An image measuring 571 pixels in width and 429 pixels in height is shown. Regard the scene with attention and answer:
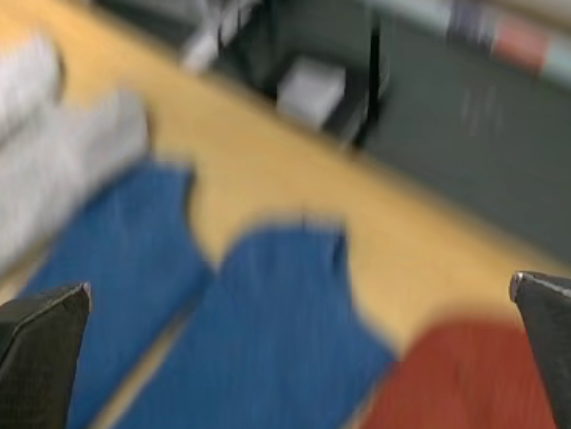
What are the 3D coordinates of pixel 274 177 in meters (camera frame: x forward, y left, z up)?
(0.324, 0.006, 0.019)

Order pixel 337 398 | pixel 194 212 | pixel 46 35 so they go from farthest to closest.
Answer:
pixel 46 35
pixel 194 212
pixel 337 398

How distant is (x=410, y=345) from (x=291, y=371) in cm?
5.3

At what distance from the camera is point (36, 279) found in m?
0.315

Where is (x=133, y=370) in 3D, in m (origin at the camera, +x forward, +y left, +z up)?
(0.282, 0.072, -0.074)

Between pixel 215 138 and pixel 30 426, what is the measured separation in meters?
0.282

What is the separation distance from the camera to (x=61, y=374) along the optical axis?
88 mm

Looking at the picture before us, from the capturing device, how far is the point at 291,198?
0.316 m

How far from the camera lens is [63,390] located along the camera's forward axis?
0.088 metres

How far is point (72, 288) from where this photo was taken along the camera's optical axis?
9.5 centimetres

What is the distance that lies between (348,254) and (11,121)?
23.3 centimetres

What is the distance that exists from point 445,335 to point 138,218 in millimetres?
168

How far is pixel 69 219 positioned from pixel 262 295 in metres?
0.124

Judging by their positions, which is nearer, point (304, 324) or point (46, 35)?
point (304, 324)

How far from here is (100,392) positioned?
0.278 metres

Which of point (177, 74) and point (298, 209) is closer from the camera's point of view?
point (298, 209)

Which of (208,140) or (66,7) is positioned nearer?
(208,140)

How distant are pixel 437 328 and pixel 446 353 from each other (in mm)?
11

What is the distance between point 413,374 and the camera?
0.253m

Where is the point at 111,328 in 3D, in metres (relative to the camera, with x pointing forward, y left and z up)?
(0.295, 0.086, -0.056)

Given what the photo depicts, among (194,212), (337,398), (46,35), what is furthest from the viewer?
(46,35)

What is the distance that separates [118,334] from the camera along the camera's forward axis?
0.958ft

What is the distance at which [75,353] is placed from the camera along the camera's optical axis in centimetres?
9.5
